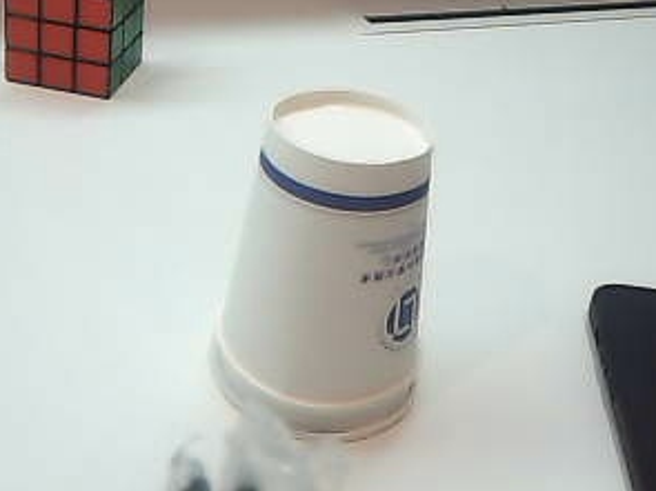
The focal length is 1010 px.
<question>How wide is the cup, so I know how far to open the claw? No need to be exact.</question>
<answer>roughly 6 cm</answer>
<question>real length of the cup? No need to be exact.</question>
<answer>roughly 11 cm</answer>
